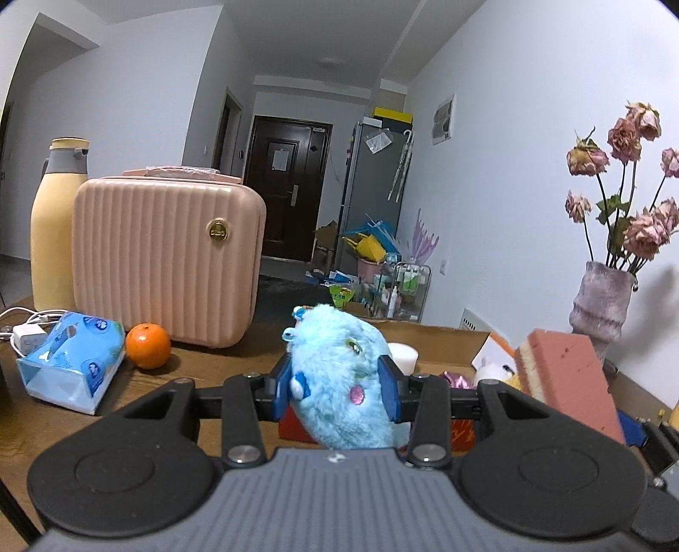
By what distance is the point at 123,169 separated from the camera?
2199 millimetres

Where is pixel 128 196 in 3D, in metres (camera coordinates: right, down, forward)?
(-0.285, -0.119, 0.354)

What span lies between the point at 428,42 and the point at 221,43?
190.8 cm

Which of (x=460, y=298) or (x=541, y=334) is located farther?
(x=460, y=298)

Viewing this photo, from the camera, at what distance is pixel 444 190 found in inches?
77.94

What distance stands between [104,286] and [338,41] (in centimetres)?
339.0

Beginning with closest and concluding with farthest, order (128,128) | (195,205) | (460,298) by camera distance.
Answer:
1. (195,205)
2. (460,298)
3. (128,128)

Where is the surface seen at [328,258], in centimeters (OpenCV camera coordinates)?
(-12.3, -32.8, 408.7)

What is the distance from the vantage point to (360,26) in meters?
2.248

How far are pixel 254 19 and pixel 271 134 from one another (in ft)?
6.941

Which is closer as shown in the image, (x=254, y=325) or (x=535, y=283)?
(x=254, y=325)

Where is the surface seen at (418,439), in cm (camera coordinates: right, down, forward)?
(1.9, 3.6, 6.6)

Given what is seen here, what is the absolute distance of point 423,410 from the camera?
0.265ft

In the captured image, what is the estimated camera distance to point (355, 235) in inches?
111.68

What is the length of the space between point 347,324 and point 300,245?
4.715 metres

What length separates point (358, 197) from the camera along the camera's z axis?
115.56 inches

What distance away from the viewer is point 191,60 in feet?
6.624

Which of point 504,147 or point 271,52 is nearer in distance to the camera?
point 504,147

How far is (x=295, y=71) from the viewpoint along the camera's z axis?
3.607 m

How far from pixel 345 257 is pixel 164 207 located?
270.0cm

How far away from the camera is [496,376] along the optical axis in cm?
37.5

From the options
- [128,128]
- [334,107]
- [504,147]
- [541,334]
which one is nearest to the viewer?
[541,334]

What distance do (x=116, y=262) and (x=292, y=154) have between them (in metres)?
4.466
